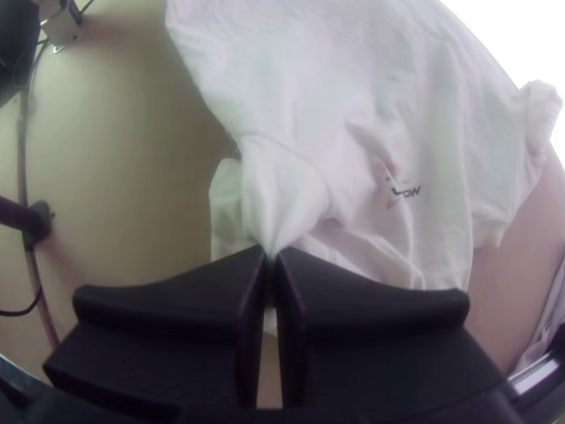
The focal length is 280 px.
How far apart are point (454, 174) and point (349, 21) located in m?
0.24

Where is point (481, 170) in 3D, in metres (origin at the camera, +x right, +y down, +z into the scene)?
(0.222, -0.038, 0.250)

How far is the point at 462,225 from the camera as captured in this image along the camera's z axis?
0.737ft

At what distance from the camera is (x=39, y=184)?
24.2 cm

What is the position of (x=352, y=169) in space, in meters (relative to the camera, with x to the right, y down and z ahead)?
(0.058, -0.035, 0.225)

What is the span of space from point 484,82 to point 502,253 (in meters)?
0.26

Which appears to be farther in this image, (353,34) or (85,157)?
(353,34)

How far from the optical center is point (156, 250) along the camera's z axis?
0.24 m

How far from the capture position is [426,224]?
229 mm

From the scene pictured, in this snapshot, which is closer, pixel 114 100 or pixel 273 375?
pixel 273 375

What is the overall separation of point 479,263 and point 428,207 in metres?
0.11

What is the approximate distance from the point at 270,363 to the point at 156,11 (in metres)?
0.48

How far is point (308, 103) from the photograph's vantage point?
9.22 inches

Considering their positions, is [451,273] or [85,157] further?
[85,157]

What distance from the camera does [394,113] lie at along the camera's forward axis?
25.5 cm

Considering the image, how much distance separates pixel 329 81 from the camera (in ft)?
0.84

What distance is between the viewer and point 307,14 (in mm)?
301

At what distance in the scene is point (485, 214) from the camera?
23.7cm

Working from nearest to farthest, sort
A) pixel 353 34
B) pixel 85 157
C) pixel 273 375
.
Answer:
pixel 273 375 → pixel 85 157 → pixel 353 34

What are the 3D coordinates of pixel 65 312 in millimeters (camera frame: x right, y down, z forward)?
(-225, 116, 214)

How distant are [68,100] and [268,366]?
394 mm

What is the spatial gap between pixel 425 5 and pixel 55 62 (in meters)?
0.65

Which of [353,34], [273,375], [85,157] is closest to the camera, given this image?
[273,375]
